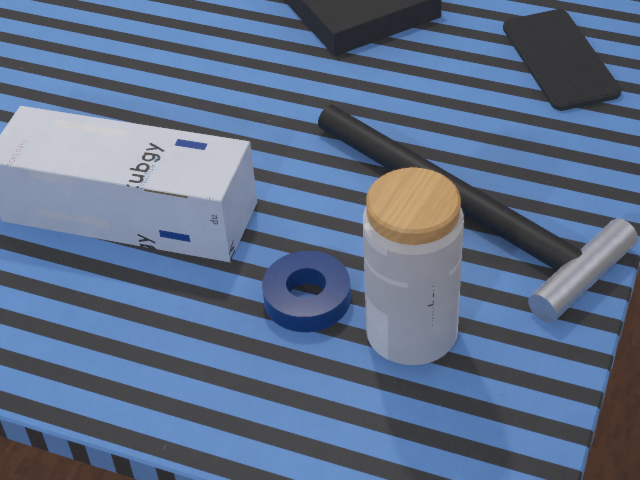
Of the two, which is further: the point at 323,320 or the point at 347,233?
the point at 347,233

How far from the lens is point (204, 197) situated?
37.78 inches

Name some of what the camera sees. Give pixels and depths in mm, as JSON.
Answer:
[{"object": "jar", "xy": [412, 265], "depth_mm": 837}, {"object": "hammer", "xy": [502, 220], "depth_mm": 994}]

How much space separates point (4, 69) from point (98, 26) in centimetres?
10.8

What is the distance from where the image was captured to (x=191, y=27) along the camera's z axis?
123.7cm

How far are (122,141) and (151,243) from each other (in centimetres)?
8.8

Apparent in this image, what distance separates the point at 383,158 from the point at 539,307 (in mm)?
207

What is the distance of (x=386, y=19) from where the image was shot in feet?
3.915

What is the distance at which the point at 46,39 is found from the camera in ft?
4.052

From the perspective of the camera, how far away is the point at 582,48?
46.05 inches

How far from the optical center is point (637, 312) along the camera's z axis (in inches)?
81.81

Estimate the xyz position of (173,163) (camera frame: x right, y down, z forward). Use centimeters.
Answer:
(-12.0, -6.2, 98.9)

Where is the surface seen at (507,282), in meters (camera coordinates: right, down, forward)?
(0.151, 0.034, 0.978)

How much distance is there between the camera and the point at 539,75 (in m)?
1.145

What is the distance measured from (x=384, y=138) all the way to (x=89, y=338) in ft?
1.022

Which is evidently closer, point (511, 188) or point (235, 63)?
point (511, 188)

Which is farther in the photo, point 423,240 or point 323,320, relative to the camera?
point 323,320

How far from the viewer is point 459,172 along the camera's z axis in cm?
107.0
